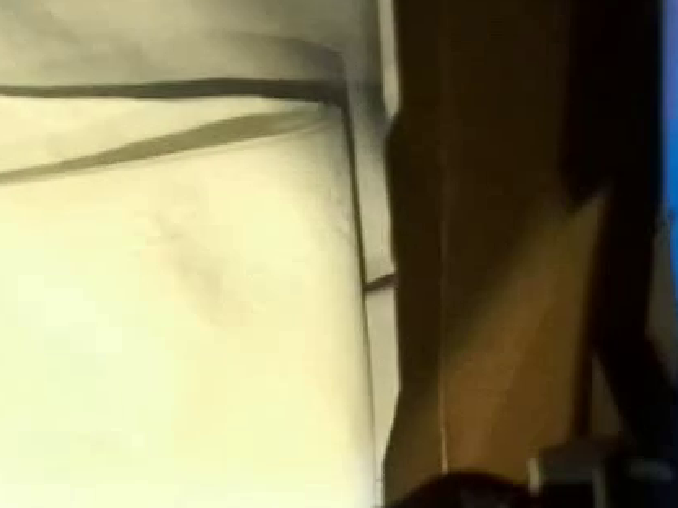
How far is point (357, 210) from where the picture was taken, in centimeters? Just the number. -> 25.8
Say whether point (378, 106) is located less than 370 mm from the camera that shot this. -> yes
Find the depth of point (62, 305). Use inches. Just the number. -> 9.7
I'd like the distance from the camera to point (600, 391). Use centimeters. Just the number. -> 16.0
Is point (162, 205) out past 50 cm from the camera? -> no
